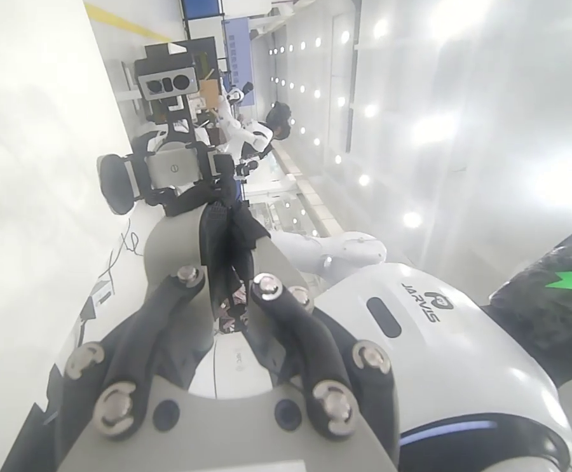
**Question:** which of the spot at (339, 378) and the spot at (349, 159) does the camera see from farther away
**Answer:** the spot at (349, 159)

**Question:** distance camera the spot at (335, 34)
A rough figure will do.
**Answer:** about 5.8 m

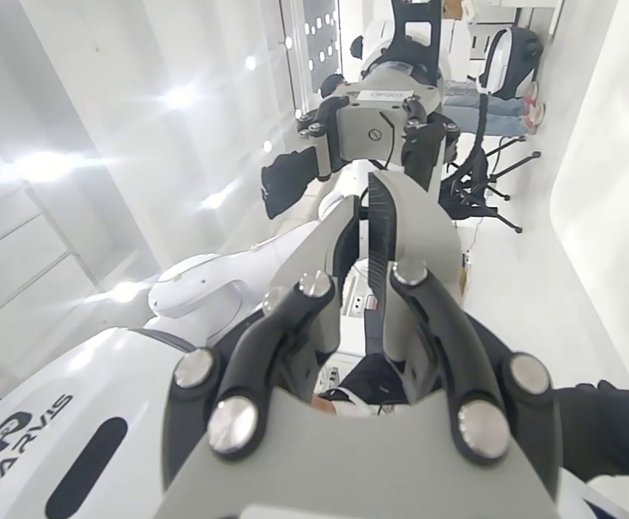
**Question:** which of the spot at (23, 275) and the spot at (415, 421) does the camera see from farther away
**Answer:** the spot at (23, 275)

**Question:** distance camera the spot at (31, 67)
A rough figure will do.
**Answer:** about 3.2 m

